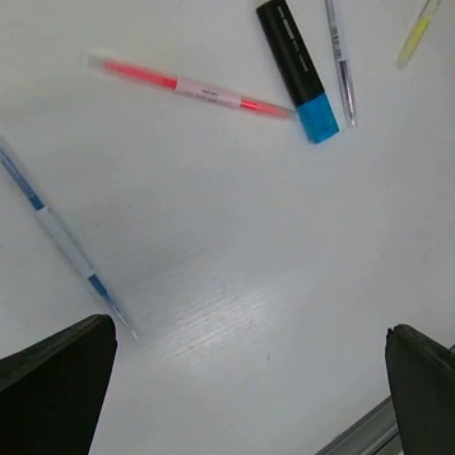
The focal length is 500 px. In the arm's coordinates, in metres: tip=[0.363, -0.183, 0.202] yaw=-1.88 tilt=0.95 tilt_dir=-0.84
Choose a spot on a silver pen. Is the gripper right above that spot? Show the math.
Silver pen: at (342, 63)
Spot straight below the gripper: (77, 274)
Gap right in the picture ≈ 0.206 m
Gap up in the picture ≈ 0.159 m
Picture right, in the arm's axes = (cos(yaw), sin(yaw)) = (cos(-1.88), sin(-1.88)) = (-0.304, -0.953)
Picture up, in the arm's axes = (-sin(yaw), cos(yaw)) = (0.953, -0.304)
Move = gap right · picture right + gap up · picture up = 0.206 · (-0.304, -0.953) + 0.159 · (0.953, -0.304) = (0.089, -0.245) m
New position = tip + move = (0.363, -0.183) + (0.089, -0.245) = (0.452, -0.428) m
Distance to move = √(0.089² + (-0.245)²) = 0.261 m
Lined up (within 0.02 m)? 0.261 ≥ 0.02, so no
